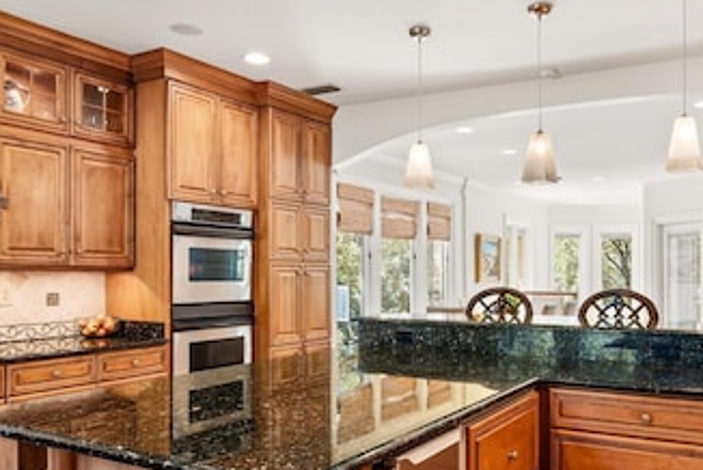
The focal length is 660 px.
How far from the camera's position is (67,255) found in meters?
3.94

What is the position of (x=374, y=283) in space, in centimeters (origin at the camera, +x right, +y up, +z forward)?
(26, -53, 693)

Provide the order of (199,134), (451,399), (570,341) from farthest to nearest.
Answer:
(199,134) → (570,341) → (451,399)

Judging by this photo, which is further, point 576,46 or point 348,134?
point 348,134

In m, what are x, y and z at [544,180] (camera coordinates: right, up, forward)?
(1.01, 0.28, 3.39)

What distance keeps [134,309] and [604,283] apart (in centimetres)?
877

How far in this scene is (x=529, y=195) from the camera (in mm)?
10335

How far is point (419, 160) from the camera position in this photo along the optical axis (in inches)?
136

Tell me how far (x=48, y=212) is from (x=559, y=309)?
23.1ft

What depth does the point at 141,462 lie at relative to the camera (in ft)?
4.70

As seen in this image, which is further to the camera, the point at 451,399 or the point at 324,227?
the point at 324,227

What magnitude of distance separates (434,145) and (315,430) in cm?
529

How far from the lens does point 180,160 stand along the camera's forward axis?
4.23 metres

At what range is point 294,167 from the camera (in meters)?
4.94

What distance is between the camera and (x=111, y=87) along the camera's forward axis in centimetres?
430

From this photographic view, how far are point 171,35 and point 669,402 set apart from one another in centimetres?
325

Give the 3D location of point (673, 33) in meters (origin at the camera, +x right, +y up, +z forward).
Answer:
(1.77, 1.09, 3.60)

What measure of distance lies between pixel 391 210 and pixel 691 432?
5.20 meters

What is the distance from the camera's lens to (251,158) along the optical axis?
4.71m

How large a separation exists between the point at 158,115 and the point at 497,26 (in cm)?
209

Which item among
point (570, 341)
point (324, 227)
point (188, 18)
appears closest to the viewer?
point (570, 341)

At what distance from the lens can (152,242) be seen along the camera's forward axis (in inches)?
165

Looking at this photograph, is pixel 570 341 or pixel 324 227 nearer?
pixel 570 341
